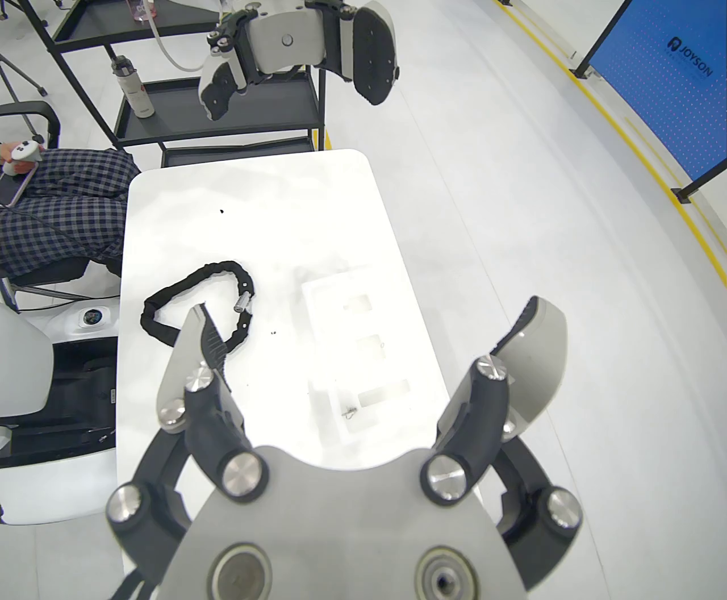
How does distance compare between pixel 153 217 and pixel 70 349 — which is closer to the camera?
pixel 153 217

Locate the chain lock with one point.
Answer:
(194, 300)

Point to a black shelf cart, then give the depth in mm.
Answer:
[265,106], 1077 mm

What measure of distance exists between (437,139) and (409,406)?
176.8 centimetres

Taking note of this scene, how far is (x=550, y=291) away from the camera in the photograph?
1.350 meters

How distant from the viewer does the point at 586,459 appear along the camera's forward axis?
103.6cm

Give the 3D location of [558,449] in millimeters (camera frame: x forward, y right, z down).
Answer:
(1046, 850, 663)

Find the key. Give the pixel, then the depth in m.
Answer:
(349, 409), 0.464 m

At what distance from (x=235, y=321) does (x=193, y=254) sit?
0.596ft

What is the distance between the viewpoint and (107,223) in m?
0.669

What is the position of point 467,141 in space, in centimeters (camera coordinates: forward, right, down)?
(174.4, 75.3, -97.7)

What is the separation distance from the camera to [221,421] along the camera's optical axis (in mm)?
71

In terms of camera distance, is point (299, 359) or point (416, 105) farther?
point (416, 105)

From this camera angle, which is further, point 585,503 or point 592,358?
point 592,358

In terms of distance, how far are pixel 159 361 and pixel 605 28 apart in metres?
3.954

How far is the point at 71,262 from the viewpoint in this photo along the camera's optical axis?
27.09 inches

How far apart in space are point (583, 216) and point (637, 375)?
37.89 inches

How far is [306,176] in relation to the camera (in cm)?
68.9

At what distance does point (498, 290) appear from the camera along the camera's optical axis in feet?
4.334

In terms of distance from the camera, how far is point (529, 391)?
0.081 meters

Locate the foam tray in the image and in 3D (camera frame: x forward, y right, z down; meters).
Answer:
[353,353], at (0.505, -0.002, 0.120)
